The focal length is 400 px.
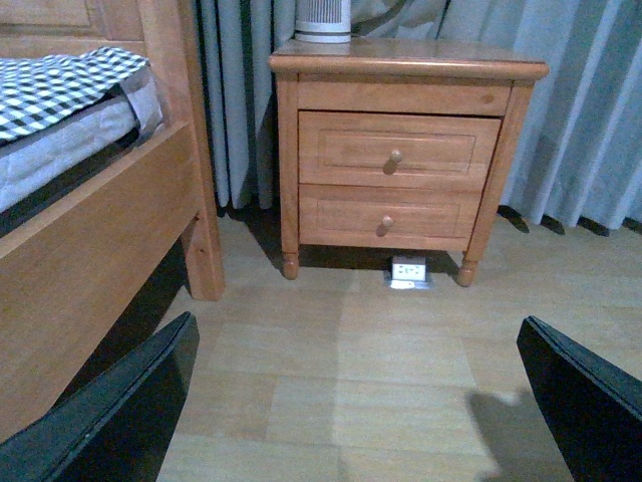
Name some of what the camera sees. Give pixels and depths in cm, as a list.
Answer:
- bed (91, 231): 43.1 cm
- floor (401, 373): 72.0 cm

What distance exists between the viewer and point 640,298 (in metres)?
0.921

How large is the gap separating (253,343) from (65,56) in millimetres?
549

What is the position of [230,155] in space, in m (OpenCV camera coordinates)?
(-0.251, -0.254, 1.111)

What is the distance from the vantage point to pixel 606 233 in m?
1.180

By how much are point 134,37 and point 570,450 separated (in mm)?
691

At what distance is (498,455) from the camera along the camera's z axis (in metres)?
0.591

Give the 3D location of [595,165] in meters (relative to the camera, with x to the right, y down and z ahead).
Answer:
(0.733, -0.218, 1.059)

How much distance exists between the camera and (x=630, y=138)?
104.6 cm

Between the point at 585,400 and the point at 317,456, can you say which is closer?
the point at 585,400

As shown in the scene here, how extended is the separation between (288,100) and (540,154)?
769 mm

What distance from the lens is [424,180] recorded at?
786 mm

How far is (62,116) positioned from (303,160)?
44.5cm

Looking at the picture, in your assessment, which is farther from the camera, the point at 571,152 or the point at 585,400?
the point at 571,152

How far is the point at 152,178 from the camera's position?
562mm

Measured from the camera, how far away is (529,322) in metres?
0.097

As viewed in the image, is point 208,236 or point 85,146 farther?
point 208,236

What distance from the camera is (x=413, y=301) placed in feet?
2.918
